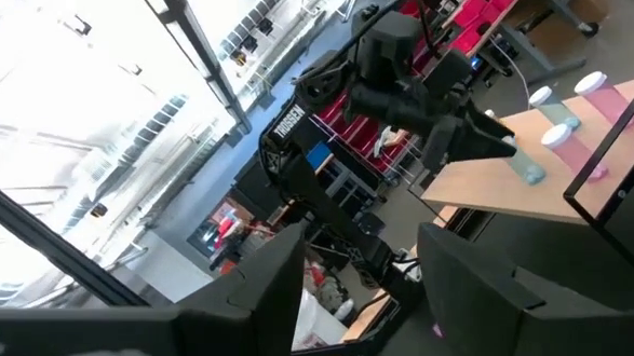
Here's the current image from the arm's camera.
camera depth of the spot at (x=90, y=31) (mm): 2844
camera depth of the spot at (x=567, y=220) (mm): 341
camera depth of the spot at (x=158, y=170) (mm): 4450
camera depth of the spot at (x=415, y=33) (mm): 379
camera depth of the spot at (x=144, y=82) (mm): 3722
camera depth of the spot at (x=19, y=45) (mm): 2525
